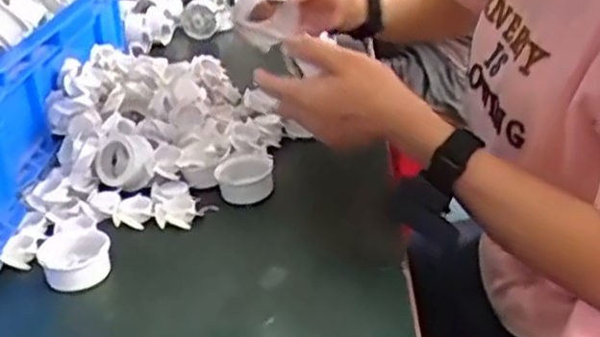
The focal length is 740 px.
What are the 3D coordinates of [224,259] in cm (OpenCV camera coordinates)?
(-6.1, 7.4, 60.0)

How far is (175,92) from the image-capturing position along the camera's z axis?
30.22 inches

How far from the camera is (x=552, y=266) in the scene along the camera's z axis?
550mm

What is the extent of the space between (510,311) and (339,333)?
282 mm

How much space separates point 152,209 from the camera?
0.654 m

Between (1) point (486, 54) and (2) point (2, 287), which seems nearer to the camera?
(2) point (2, 287)

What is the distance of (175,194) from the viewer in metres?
0.665

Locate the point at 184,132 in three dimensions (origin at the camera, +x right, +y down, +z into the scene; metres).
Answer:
(-0.114, -0.036, 0.734)

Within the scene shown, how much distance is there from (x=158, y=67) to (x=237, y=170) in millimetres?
221

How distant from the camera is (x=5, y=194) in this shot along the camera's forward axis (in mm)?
649

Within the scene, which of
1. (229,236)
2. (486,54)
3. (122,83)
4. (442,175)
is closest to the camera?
(442,175)

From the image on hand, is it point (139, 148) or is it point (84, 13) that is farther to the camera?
point (84, 13)

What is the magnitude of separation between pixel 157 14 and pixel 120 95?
309 millimetres

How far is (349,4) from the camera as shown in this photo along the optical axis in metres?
0.742

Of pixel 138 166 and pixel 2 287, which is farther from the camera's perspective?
pixel 138 166

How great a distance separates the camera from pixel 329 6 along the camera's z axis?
698 mm

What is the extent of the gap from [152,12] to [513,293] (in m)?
0.627

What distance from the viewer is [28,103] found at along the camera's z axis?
28.06 inches

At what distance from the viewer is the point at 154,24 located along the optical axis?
1029 millimetres

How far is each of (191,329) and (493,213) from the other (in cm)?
24.0

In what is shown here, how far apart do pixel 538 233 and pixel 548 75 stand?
0.464ft

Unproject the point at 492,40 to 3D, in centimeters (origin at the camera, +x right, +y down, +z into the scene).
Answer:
(17.9, -11.9, 68.1)

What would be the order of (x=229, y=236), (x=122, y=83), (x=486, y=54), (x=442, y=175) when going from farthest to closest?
(x=122, y=83) → (x=486, y=54) → (x=229, y=236) → (x=442, y=175)
